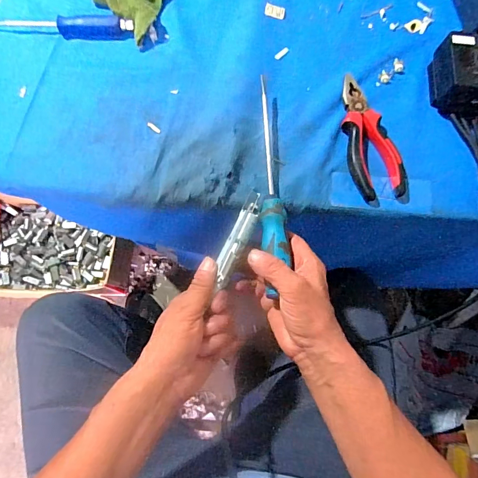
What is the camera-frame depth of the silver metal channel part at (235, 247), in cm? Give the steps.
Opposite edges: (259, 193), (216, 290)
Real span parallel to the image plane: about 11.0 cm
Apparent span = sqrt((259 - 216)^2 + (290 - 193)^2) = 106 px
Focal length: about 360 px
Depth = focal length * real span / apparent span = 360 * 11.0 / 106 = 37.4 cm
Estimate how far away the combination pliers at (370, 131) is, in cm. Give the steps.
Opposite edges: (355, 80), (395, 198)
Real span parallel to the image plane: about 14.3 cm
Apparent span = sqrt((395 - 355)^2 + (198 - 80)^2) = 125 px
Depth = focal length * real span / apparent span = 360 * 14.3 / 125 = 41.2 cm
